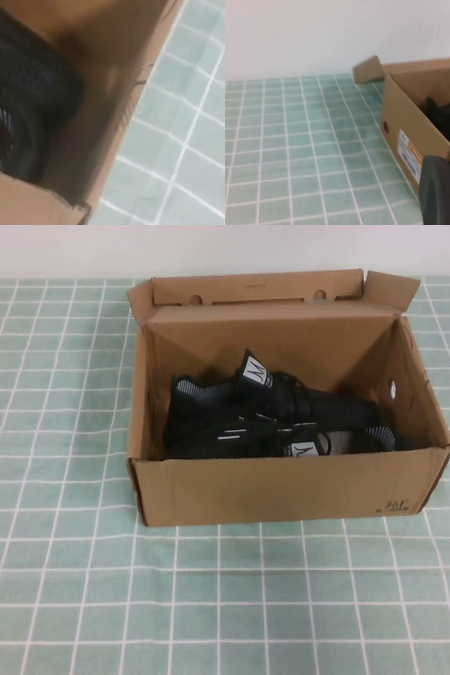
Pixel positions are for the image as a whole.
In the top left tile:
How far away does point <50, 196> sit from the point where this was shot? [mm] roughly 370 mm
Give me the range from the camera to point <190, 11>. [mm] roughly 775 mm
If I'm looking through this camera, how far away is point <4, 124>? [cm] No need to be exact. roughly 50 cm
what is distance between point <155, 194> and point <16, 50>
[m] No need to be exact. roughly 0.17 m
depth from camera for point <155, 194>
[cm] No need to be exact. roughly 60 cm
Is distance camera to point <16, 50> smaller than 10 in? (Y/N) N
